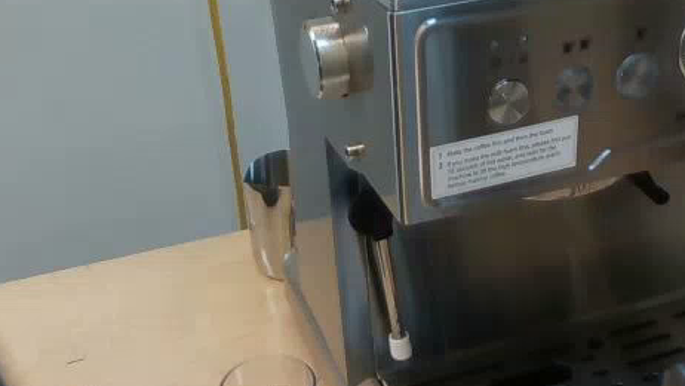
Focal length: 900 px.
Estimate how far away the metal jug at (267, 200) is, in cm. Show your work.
True size ≈ 10.8 cm
Opposite edges: (264, 154), (274, 280)
Size in pixels = √((274 − 264)² + (280 − 154)²) = 126 px
Distance from the camera = focal length × true size / size in pixels = 900 × 10.8 / 126 = 77.1 cm
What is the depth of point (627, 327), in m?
0.592
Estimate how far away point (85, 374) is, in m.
0.681
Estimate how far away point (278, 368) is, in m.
0.500
